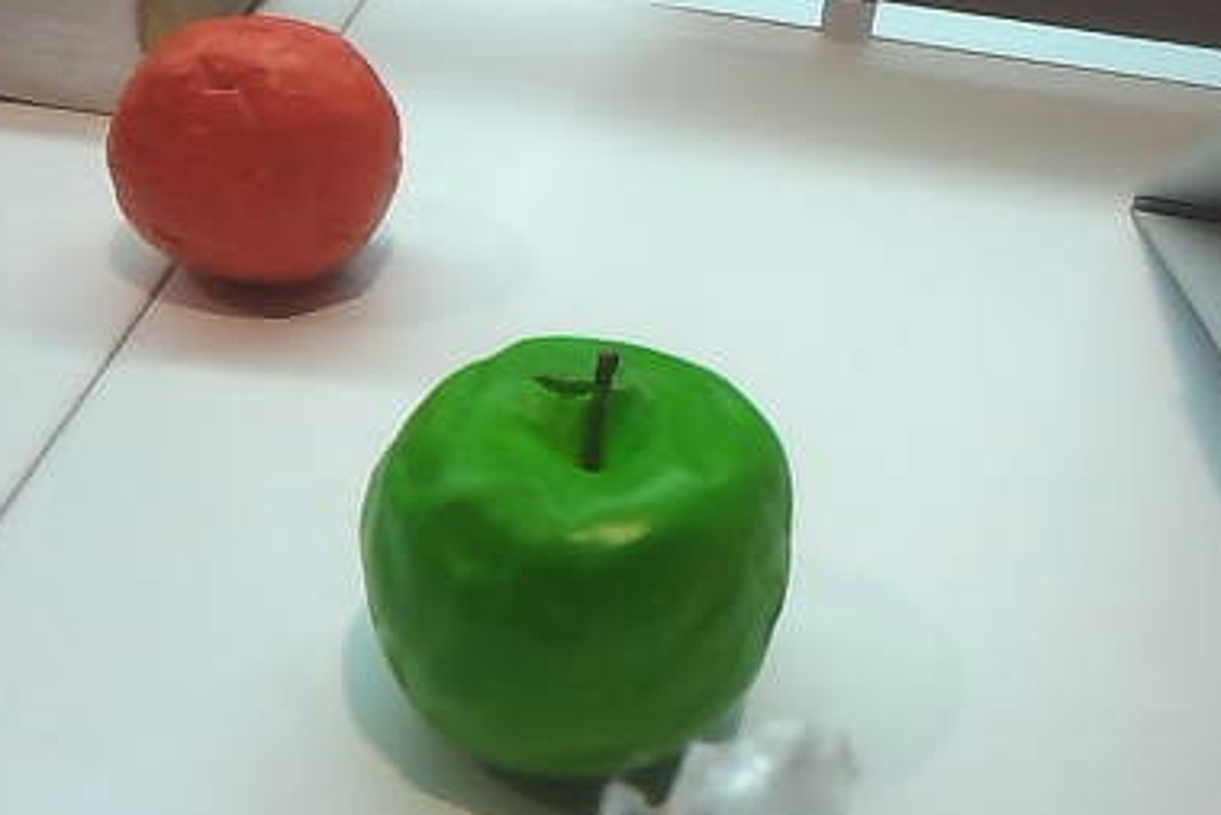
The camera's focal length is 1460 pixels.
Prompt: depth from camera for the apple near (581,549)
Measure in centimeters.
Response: 24.4 cm

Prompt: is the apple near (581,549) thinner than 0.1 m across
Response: yes

